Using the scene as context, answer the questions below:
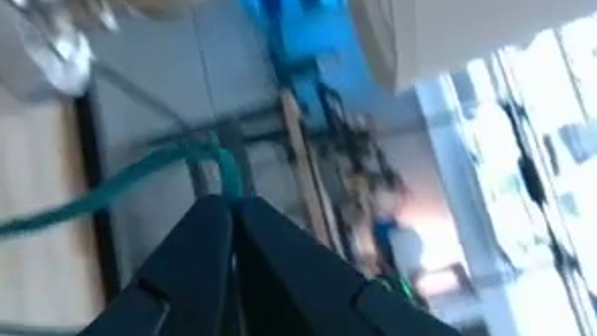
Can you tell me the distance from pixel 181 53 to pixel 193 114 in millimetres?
402

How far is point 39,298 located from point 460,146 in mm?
4039

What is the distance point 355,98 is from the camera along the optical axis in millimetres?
4139

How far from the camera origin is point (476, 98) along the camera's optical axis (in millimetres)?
4296

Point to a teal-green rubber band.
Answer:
(88, 209)

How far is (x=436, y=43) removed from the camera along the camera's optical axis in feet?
1.35

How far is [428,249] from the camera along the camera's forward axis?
4110mm

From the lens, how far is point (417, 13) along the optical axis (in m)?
0.39

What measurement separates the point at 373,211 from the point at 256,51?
1329 mm

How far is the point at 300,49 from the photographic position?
13.546ft

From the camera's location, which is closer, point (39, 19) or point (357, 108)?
point (39, 19)

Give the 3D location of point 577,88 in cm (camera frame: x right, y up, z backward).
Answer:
(163.0, 48.5, -421.5)

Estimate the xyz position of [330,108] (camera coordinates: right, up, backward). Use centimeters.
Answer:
(16.8, 33.7, -375.0)

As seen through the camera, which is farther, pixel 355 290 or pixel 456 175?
pixel 456 175

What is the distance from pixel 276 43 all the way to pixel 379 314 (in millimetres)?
4165

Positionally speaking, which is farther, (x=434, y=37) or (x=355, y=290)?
(x=434, y=37)

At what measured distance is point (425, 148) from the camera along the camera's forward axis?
162.78 inches

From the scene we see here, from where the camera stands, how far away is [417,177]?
413.5 centimetres
